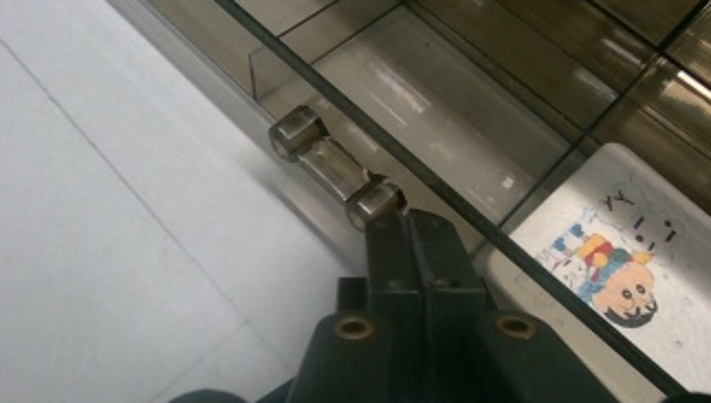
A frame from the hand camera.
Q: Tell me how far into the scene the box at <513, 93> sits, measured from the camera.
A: I'd estimate 148 millimetres.
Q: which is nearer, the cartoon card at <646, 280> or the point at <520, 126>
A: The cartoon card at <646, 280> is the nearer one.
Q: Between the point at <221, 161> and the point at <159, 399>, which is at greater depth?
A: It would be the point at <221, 161>.
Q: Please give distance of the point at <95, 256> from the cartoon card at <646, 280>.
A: Straight line: 131 millimetres.
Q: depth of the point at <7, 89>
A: Estimated at 129 millimetres.
